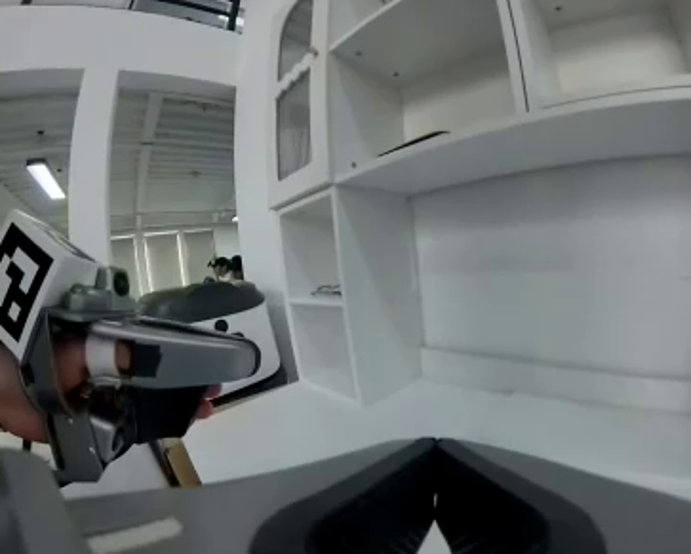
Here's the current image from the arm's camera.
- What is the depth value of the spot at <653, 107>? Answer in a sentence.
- It's roughly 7.0 inches from the lens.
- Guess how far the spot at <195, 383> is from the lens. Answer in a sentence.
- It's 6.8 inches away.
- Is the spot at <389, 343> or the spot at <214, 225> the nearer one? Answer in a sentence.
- It's the spot at <389, 343>.
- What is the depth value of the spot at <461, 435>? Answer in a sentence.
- That's 18.1 inches.
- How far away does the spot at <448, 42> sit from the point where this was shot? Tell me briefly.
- Estimated at 21.0 inches.
